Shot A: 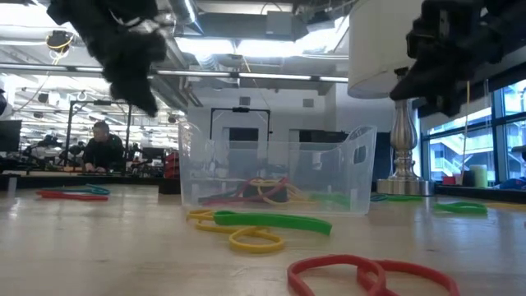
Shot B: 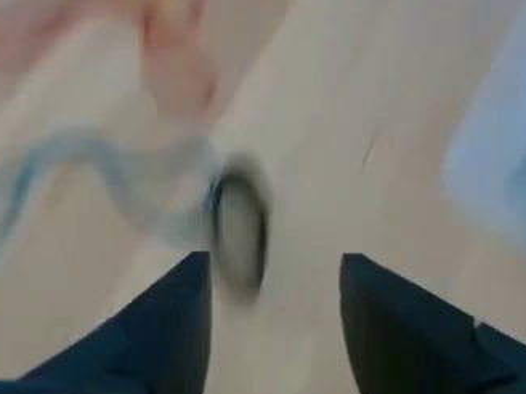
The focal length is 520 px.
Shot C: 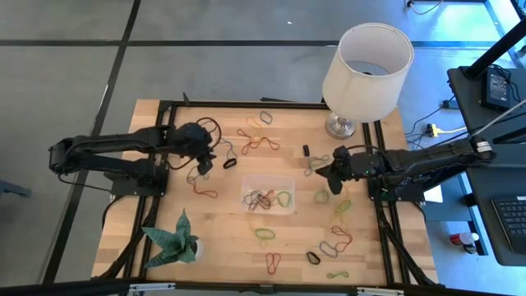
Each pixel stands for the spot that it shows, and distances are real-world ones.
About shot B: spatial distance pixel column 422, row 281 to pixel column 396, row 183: 5.0 cm
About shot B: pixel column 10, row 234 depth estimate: 22.7 cm
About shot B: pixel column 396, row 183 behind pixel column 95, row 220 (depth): 3.6 cm
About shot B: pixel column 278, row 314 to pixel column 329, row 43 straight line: 15.0 cm
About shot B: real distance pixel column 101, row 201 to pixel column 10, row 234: 4.4 cm
